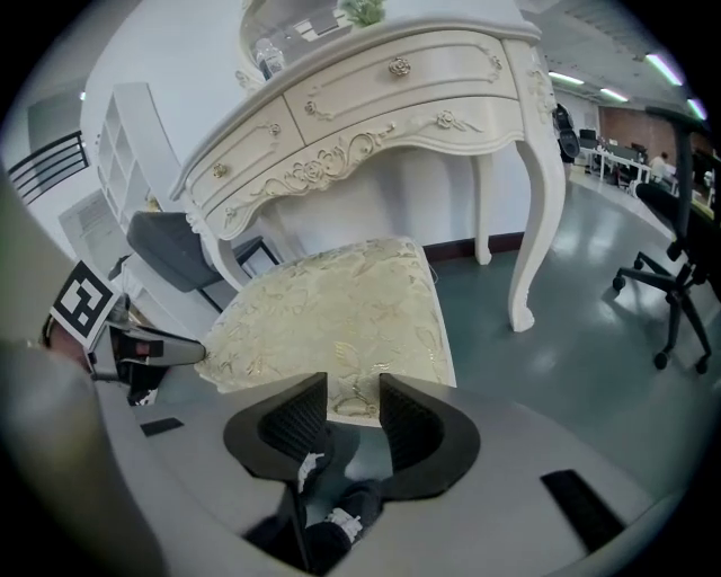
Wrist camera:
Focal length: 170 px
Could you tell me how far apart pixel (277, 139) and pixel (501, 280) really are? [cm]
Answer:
approximately 88.0 cm
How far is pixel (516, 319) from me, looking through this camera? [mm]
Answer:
approximately 413 mm
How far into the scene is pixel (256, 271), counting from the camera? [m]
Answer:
approximately 1.069 m
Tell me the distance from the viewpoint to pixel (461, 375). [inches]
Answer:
approximately 17.2 in
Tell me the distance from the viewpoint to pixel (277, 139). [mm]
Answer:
approximately 251 mm
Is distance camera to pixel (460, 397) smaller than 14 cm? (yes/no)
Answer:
yes
